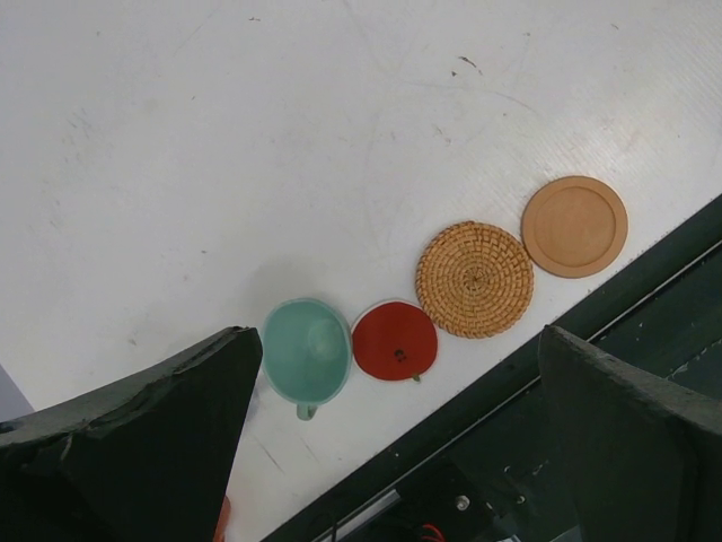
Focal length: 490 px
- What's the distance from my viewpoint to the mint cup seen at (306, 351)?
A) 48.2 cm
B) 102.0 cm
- A)
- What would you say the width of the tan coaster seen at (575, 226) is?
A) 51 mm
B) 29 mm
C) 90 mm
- C)
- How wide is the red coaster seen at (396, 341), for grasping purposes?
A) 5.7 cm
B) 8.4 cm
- B)
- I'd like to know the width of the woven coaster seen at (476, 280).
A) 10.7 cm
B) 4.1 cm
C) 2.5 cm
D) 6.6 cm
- A)
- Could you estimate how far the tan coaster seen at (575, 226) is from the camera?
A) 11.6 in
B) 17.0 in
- B)
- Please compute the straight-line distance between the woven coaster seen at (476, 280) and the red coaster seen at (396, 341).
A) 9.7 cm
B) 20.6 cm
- A)
